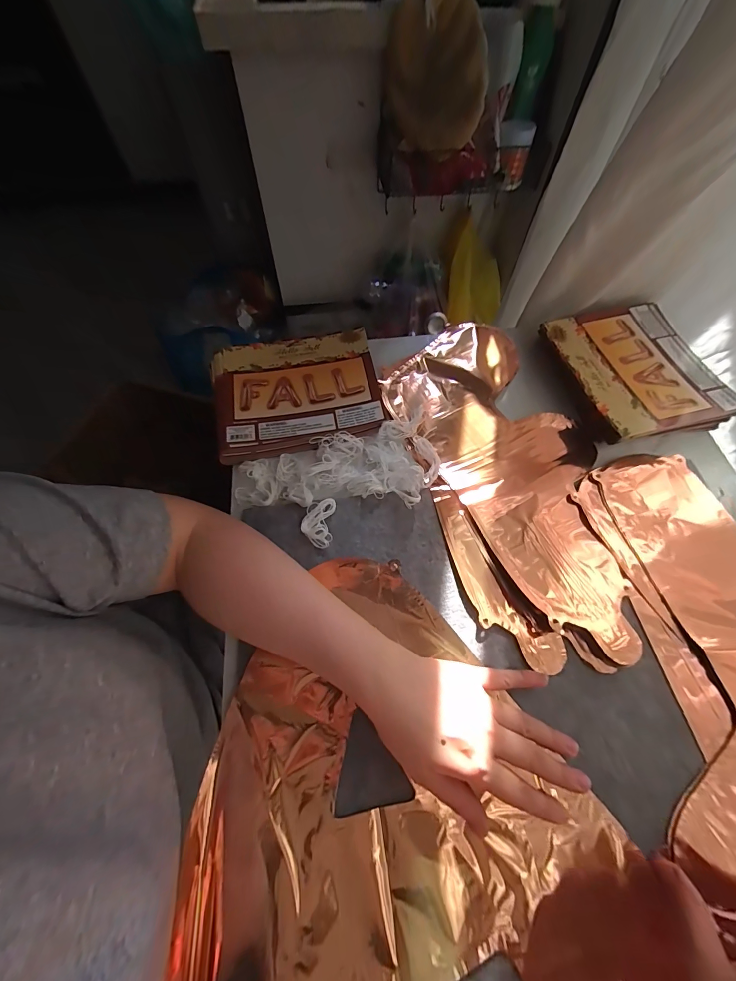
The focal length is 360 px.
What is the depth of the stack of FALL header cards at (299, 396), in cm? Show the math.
Endpoints: (215, 410), (377, 376)
Real size ~ 21.3 cm
Apparent size = sqrt((377 - 215)**2 + (410 - 376)**2) = 166 px
Depth = focal length * real size / apparent size = 360 * 21.3 / 166 = 46.2 cm
